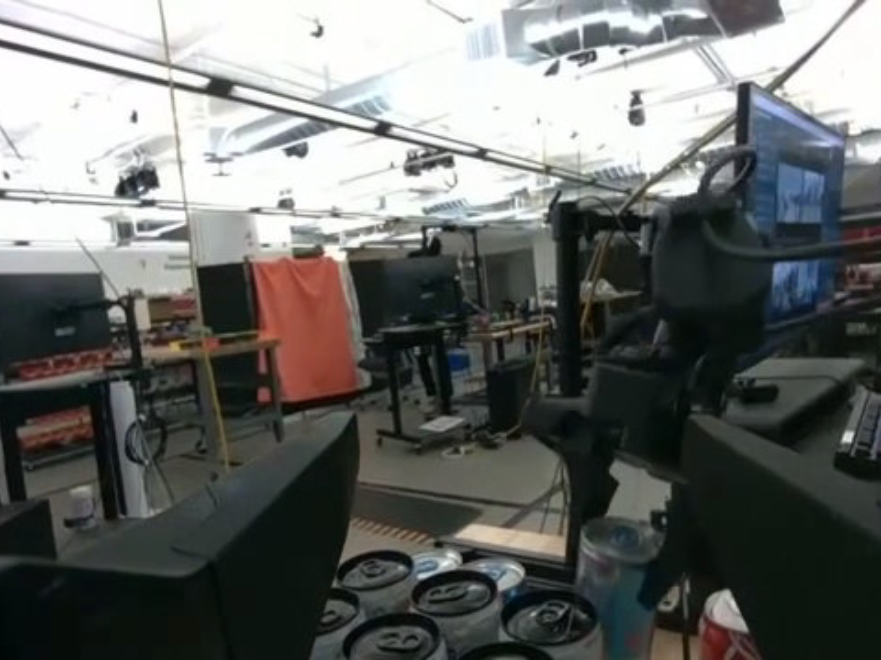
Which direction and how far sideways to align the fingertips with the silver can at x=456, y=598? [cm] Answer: 1.8 cm to the left, more or less.
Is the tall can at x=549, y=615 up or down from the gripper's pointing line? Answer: It's down in the gripper's frame.
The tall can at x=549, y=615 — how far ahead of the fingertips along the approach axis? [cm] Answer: Around 16.2 cm to go.
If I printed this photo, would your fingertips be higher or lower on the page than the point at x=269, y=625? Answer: In the photo, the fingertips appear higher than the point at x=269, y=625.
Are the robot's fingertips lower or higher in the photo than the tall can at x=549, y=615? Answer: In the photo, the robot's fingertips appear higher than the tall can at x=549, y=615.
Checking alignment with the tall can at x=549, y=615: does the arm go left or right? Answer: Right!
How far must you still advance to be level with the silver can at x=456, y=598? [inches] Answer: About 7.4 in.
